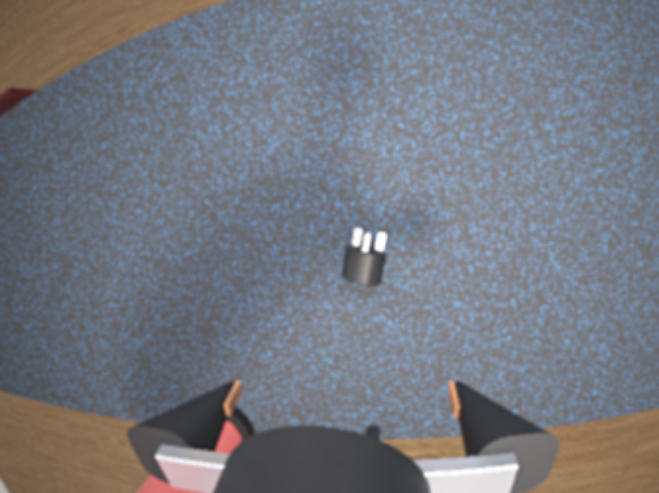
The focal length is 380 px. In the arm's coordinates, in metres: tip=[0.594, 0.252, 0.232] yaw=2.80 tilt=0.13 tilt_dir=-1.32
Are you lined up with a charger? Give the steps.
Charger: pixel (364, 260)
Going straight down, the gripper lands at: (384, 266)
Gap right in the picture ≈ -0.015 m
Gap up in the picture ≈ 0.009 m
Picture right, in the arm's axes = (cos(yaw), sin(yaw)) = (cos(2.80), sin(2.80)) = (-0.942, 0.335)
Picture up, in the arm's axes = (-sin(yaw), cos(yaw)) = (-0.335, -0.942)
Move = gap right × picture right + gap up × picture up = -0.015 × (-0.942, 0.335) + 0.009 × (-0.335, -0.942) = (0.011, -0.014) m
Target = tip + move = (0.594, 0.252) + (0.011, -0.014) = (0.605, 0.238) m
Length of the move = √(0.011² + (-0.014)²) = 0.018 m
Lined up (within 0.02 m)? 0.018 < 0.02, so yes
